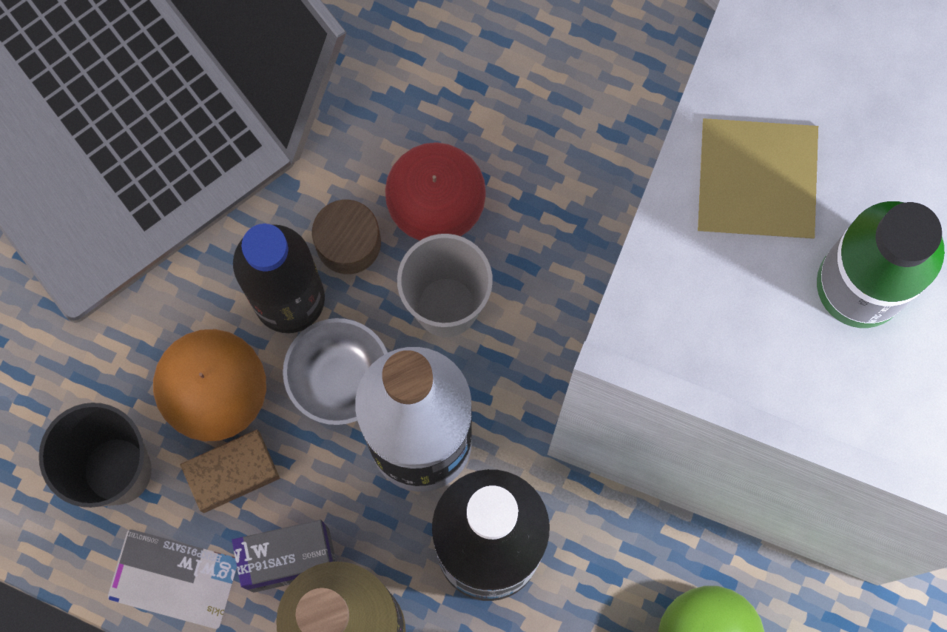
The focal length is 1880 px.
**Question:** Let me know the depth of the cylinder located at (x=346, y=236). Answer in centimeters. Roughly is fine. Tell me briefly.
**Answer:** Estimated at 141 cm.

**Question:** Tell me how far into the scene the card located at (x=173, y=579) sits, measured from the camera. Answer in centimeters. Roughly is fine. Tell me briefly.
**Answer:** I'd say 139 cm.

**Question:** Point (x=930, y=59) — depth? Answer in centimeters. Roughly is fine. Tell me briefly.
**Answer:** Around 107 cm.

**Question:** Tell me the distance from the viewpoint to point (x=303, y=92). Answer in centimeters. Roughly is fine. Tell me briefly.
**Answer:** The camera is 136 cm from point (x=303, y=92).

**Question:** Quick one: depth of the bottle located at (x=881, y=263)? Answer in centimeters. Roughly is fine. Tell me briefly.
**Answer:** I'd say 94 cm.

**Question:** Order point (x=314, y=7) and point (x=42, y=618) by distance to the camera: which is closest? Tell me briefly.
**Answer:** point (x=314, y=7)

